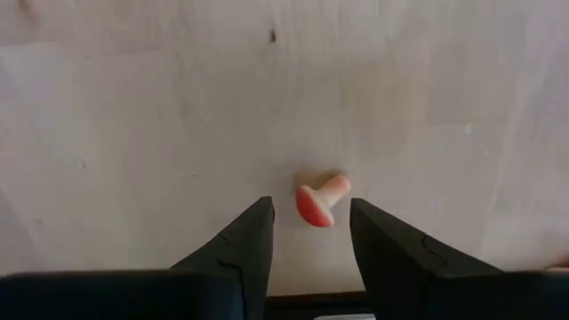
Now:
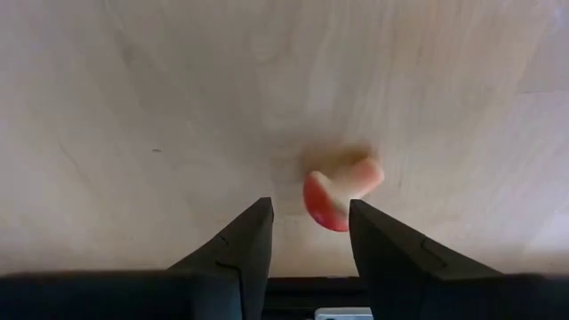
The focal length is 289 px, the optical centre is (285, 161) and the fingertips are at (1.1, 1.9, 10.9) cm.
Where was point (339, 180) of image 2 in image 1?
[320, 192]
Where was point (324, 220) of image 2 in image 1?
[314, 220]
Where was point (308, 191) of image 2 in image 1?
[300, 199]
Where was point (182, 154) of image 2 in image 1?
[207, 177]
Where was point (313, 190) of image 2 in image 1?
[303, 198]
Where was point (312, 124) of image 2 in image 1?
[298, 152]
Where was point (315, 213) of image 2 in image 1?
[306, 216]
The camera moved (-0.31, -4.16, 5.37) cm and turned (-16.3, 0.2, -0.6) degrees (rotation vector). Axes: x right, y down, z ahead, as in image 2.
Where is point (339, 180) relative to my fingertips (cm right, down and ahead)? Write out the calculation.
Match in image 1: (320, 192)
Lens distortion: small
Without the rotation = (320, 192) rotated by (16.3, -0.2, 0.6) degrees = (319, 109)
Parallax in y = 109 − 180 = -71 px
Pixels from centre = 109 − 161 = -52 px
Depth = (focal length × move down − pixels from centre × move ahead) / parallax = (289 × (-4.16) − (-52) × 5.37) / (-71) = (-1202.24 − (-279.24)) / (-71) = -923 / (-71) = 13.0 cm
Right of the camera = (x − centre x) × depth / focal length = (339 − 285) × 13.0 / 289 = 2.4 cm
Down from the camera = (y − centre y) × depth / focal length = (180 − 161) × 13.0 / 289 = 0.9 cm
From the fingertips = (right, down, depth) − fingertips = (2.4, 0.9, 13.0) − (1.1, 1.9, 10.9) = (1.3, -1.0, 2.1) cm
Between the fingers? no
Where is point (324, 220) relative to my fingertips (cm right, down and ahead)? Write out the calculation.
Match in image 1: (314, 220)
Lens distortion: small
Without the rotation = (314, 220) rotated by (16.3, -0.2, 0.6) degrees = (312, 137)
Parallax in y = 137 − 220 = -83 px
Pixels from centre = 137 − 161 = -24 px
Depth = (focal length × move down − pixels from centre × move ahead) / parallax = (289 × (-4.16) − (-24) × 5.37) / (-83) = (-1202.24 − (-128.88)) / (-83) = -1073.36 / (-83) = 12.9 cm
Right of the camera = (x − centre x) × depth / focal length = (324 − 285) × 12.9 / 289 = 1.7 cm
Down from the camera = (y − centre y) × depth / focal length = (220 − 161) × 12.9 / 289 = 2.6 cm
From the fingertips = (right, down, depth) − fingertips = (1.7, 2.6, 12.9) − (1.1, 1.9, 10.9) = (0.6, 0.7, 2.0) cm
Between the fingers? no
